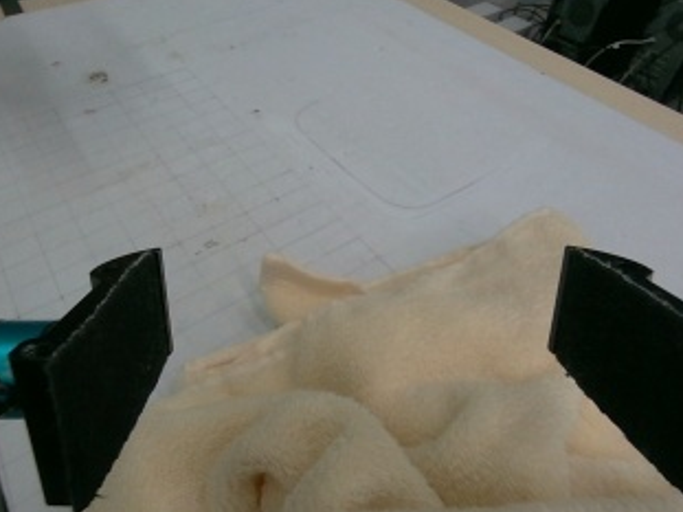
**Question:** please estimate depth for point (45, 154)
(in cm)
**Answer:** approx. 33.8 cm

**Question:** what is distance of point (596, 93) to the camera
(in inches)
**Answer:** approx. 16.9 in

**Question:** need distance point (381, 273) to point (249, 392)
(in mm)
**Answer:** approx. 110 mm

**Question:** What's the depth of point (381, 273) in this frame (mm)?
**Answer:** approx. 281 mm

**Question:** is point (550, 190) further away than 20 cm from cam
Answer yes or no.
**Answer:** yes

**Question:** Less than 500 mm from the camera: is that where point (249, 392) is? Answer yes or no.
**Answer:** yes

